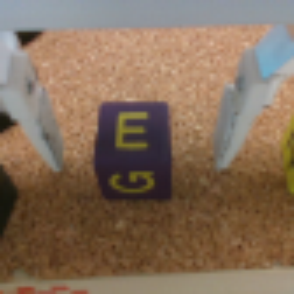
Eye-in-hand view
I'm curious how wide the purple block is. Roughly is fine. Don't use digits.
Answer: Three centimetres
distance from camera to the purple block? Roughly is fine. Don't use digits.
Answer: Sixteen centimetres
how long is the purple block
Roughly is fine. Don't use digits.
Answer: Five centimetres
